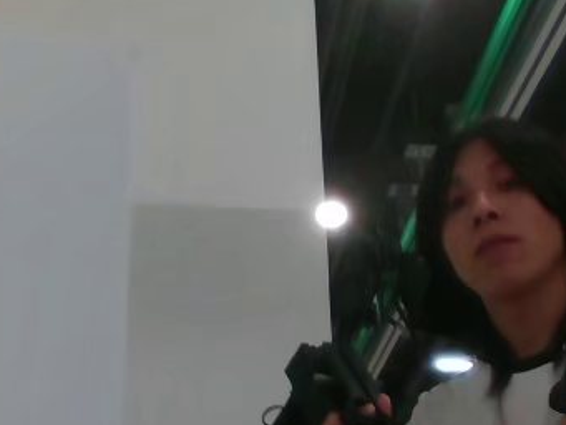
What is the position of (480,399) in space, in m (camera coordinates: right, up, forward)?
(0.218, -0.207, 1.103)

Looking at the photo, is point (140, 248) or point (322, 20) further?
point (322, 20)

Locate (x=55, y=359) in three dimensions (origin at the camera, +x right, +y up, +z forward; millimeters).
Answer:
(-194, -126, 865)

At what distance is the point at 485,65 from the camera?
349.3 cm

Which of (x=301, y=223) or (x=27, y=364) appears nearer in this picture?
(x=27, y=364)

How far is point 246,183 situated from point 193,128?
16.9 cm

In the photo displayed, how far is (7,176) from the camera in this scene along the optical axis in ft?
3.098

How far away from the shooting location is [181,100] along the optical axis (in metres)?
2.164

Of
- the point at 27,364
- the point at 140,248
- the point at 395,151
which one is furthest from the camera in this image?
the point at 395,151

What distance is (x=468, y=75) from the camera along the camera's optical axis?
13.977 feet

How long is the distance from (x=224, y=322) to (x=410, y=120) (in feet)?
9.128

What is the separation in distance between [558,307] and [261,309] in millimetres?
929

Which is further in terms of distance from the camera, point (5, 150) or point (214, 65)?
point (214, 65)

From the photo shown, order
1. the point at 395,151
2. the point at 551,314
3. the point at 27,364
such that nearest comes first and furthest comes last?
the point at 27,364 → the point at 551,314 → the point at 395,151

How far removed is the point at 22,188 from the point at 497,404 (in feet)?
1.781

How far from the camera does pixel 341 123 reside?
467.1cm

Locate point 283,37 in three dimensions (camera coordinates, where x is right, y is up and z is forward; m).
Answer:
(0.001, 0.391, 2.288)

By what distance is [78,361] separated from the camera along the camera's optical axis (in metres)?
0.868

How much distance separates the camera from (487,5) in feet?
12.940

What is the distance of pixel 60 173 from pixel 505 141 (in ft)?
1.604

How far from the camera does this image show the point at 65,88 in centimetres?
100.7

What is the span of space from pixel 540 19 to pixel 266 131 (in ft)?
4.955

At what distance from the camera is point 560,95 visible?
4209 millimetres
